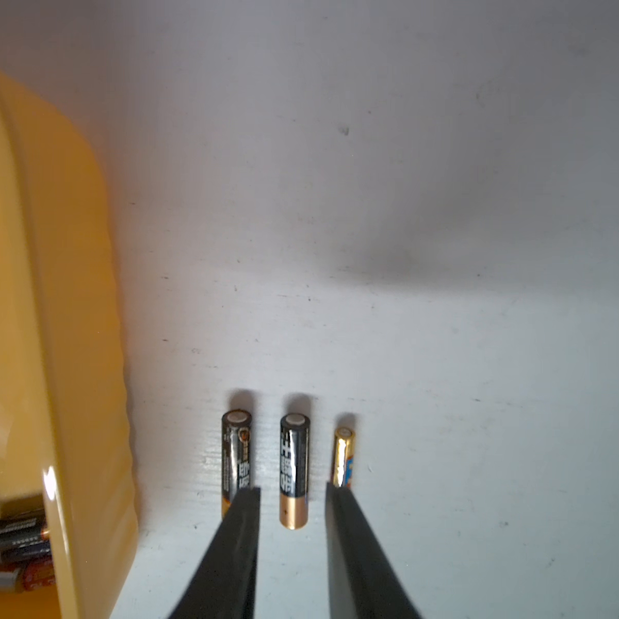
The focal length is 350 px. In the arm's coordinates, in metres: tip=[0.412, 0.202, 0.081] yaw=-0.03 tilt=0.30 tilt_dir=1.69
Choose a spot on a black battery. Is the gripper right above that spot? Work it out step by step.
Black battery: pixel (238, 420)
Going straight down, the gripper lands at: (295, 400)
Gap right in the picture ≈ -0.025 m
Gap up in the picture ≈ -0.006 m
Picture right, in the arm's axes = (cos(yaw), sin(yaw)) = (cos(-0.03), sin(-0.03)) = (1.000, -0.030)
Picture up, in the arm's axes = (-sin(yaw), cos(yaw)) = (0.030, 1.000)
Move = gap right × picture right + gap up × picture up = -0.025 × (1.000, -0.030) + (-0.006) × (0.030, 1.000) = (-0.025, -0.005) m
Goal = tip + move = (0.412, 0.202) + (-0.025, -0.005) = (0.387, 0.197) m
Length of the move = √((-0.025)² + (-0.005)²) = 0.025 m
Lined up (within 0.02 m)? 0.025 ≥ 0.02, so no
